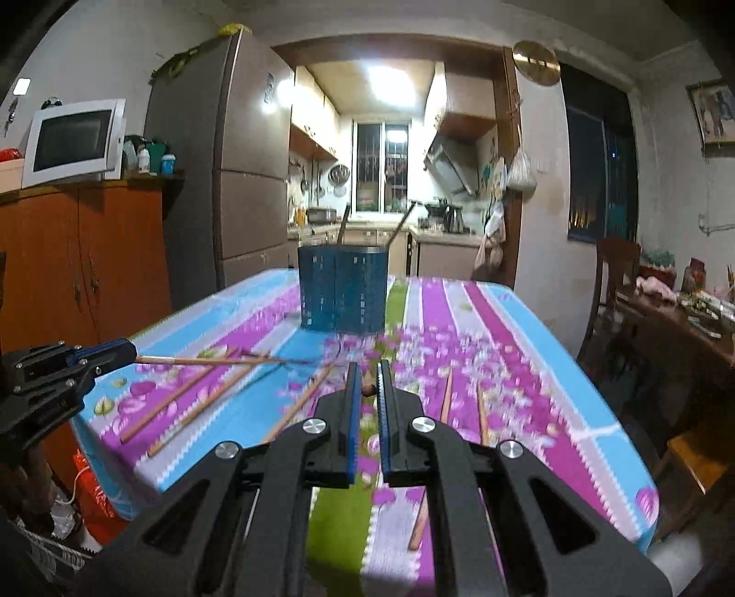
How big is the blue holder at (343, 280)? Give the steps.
Physical size ~ 14.4 cm
Edges: (340, 332), (343, 245)
Size in the image = sqrt((343 - 340)**2 + (332 - 245)**2) = 87 px
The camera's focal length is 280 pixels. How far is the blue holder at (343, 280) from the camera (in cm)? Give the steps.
Distance = focal length * physical size / size in the image = 280 * 14.4 / 87 = 46.3 cm
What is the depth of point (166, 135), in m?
0.860
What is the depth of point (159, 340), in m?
0.401
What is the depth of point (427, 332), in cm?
47.7
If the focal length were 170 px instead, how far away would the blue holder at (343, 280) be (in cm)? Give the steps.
Distance = focal length * physical size / size in the image = 170 * 14.4 / 87 = 28.1 cm
